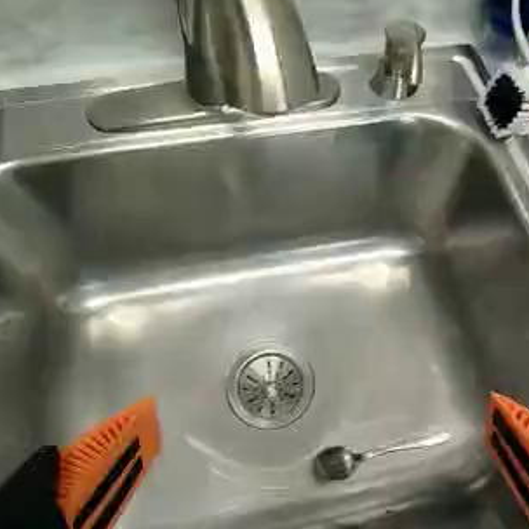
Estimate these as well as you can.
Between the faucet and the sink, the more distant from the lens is the sink.
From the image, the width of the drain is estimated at 0.108 m.
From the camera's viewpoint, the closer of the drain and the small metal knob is the small metal knob.
